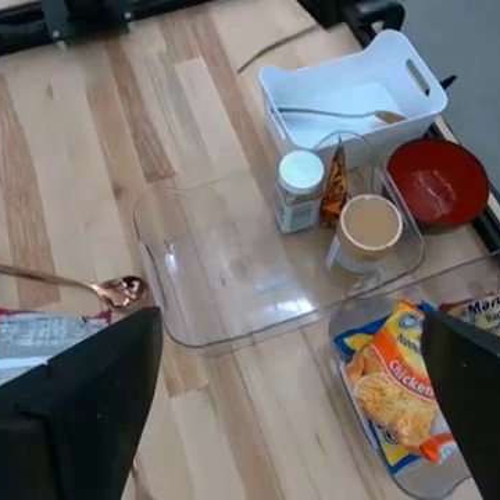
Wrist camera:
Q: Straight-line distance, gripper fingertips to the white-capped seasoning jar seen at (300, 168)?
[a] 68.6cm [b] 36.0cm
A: b
